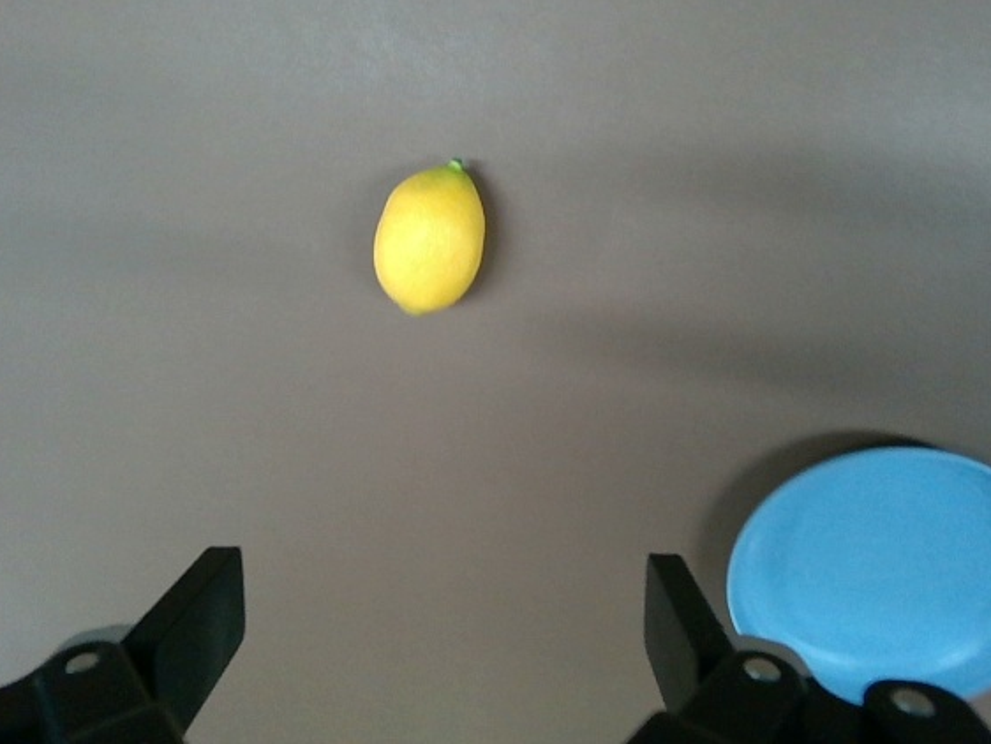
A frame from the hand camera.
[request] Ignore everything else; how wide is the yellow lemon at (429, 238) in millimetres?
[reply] roughly 69 millimeters
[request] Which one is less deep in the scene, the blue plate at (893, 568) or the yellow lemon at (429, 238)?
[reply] The yellow lemon is in front.
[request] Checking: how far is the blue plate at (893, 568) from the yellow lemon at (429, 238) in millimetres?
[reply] Around 369 millimeters, point to point.
